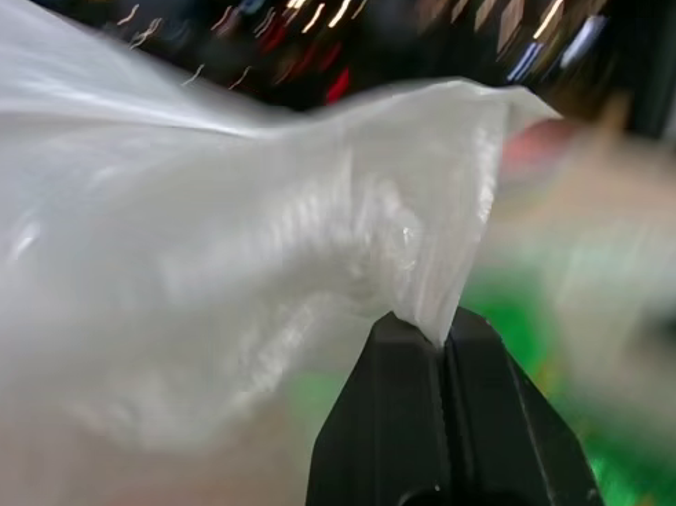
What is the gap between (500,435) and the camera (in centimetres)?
6.0

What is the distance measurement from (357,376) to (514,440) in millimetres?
22

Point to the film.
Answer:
(205,256)

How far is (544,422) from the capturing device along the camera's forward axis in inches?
2.47

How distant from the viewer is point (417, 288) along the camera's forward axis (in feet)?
0.273

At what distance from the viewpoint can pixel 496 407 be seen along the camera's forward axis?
0.063m

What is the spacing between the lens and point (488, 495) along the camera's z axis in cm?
5.5

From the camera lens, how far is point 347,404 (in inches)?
2.66

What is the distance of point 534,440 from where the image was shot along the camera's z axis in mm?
60

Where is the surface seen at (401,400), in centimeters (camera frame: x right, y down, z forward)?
(0.8, 1.8, 6.4)

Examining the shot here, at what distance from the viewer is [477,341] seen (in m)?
0.074

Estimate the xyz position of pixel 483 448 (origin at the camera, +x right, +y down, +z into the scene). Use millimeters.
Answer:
(16, 22, 58)
